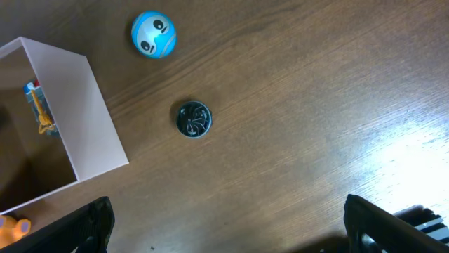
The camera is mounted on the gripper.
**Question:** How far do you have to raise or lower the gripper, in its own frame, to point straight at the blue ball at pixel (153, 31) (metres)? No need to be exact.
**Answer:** Move 0.06 m up.

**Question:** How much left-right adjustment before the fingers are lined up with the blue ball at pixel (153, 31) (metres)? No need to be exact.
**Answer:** That's 0.09 m to the left.

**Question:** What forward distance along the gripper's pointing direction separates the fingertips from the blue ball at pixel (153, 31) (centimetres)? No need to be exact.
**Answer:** Roughly 24 cm ahead of the tips.

